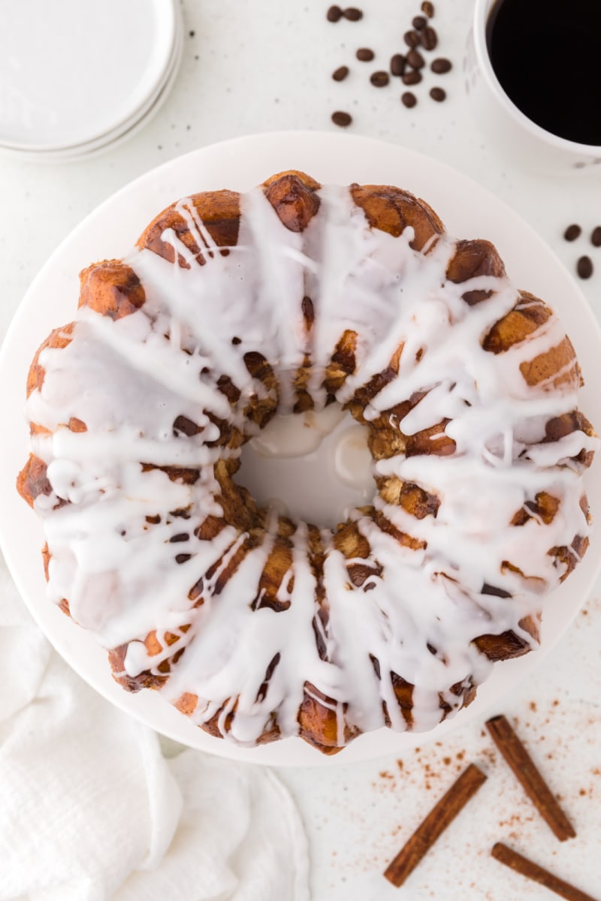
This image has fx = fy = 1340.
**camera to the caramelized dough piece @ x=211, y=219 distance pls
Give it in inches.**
About 21.4 in.

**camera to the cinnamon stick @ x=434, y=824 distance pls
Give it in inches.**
About 27.1 in.

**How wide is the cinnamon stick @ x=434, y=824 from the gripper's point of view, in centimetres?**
About 1.1 cm.

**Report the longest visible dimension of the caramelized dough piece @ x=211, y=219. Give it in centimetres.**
About 4.3 cm.

